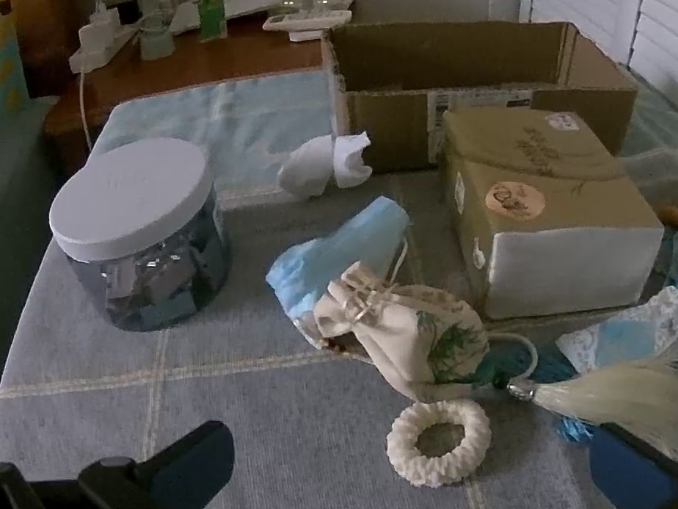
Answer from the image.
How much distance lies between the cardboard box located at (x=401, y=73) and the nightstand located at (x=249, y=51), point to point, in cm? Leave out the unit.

38.6

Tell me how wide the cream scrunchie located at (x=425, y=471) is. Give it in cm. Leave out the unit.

4.6

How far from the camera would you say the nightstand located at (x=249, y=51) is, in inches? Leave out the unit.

28.6

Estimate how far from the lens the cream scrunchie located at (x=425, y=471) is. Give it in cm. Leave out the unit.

22.3

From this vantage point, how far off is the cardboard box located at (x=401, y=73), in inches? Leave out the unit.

18.1

